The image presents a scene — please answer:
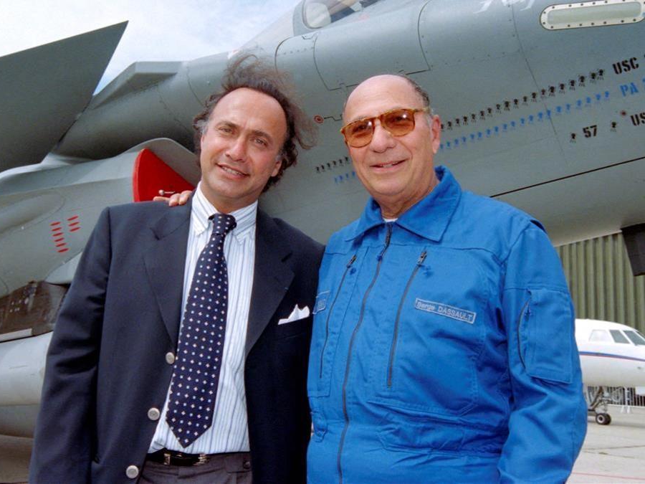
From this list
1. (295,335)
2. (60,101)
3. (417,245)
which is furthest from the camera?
(60,101)

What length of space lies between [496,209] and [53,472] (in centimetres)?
155

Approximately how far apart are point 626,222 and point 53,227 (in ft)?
14.9

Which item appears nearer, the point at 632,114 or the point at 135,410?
the point at 135,410

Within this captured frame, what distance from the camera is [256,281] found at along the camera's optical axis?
89.7 inches

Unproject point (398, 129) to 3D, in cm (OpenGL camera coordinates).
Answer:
(24, 35, -197)

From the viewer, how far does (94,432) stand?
6.74ft

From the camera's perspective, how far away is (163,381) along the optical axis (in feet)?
6.66

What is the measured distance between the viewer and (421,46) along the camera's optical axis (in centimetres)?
419

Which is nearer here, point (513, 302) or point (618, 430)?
point (513, 302)

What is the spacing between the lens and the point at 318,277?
7.97ft

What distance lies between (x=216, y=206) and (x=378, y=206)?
0.67 m

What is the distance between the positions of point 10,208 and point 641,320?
2391 cm

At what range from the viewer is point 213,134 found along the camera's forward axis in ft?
7.62

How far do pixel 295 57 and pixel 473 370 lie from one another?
3538mm

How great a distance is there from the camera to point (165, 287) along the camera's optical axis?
213cm

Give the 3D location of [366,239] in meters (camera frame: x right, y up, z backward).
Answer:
(0.14, 0.01, -2.04)

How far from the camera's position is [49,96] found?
5647 millimetres

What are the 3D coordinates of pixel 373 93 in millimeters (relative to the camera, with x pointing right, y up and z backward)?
(160, 470, -1992)

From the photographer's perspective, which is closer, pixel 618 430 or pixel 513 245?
pixel 513 245

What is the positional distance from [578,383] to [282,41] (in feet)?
13.0

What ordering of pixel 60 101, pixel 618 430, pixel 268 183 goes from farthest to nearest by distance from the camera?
pixel 618 430, pixel 60 101, pixel 268 183

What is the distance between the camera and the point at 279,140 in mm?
2423
